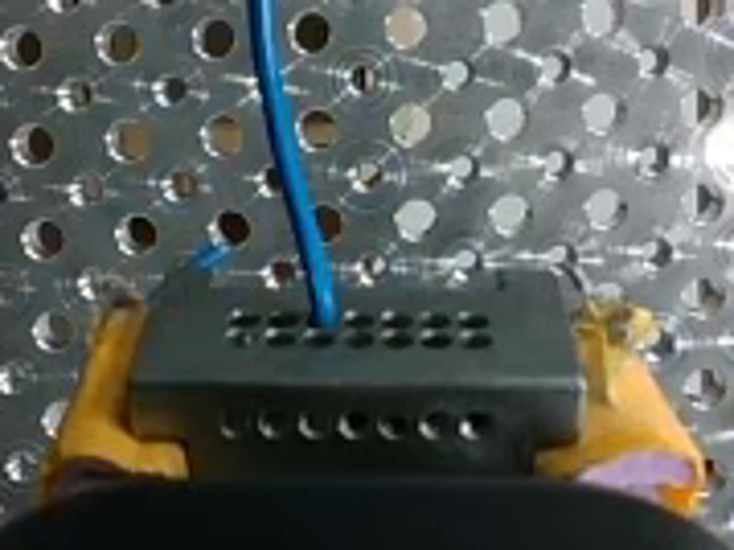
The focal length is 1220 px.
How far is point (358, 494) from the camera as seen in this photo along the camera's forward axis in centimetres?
8.8

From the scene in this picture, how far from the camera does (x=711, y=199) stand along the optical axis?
0.847 ft

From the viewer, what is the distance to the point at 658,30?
0.252m

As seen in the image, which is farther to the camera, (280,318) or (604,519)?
(280,318)

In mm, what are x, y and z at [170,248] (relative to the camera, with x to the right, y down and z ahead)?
(-42, -6, 261)

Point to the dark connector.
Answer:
(350, 359)

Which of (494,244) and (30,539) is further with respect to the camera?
(494,244)

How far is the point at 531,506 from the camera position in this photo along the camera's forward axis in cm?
8.7

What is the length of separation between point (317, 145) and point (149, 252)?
43 millimetres

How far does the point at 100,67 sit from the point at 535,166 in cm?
9.3

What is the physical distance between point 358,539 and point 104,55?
0.191 meters

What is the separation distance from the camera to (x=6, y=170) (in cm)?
25.9

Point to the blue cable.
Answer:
(264, 38)

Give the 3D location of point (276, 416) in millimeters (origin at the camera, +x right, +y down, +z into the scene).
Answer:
(-9, 13, 117)

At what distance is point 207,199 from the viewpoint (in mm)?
259

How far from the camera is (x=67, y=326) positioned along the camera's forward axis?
0.267 meters

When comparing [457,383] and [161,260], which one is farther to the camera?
[161,260]

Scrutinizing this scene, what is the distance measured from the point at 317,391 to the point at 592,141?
0.155 m

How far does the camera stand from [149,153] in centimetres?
25.8
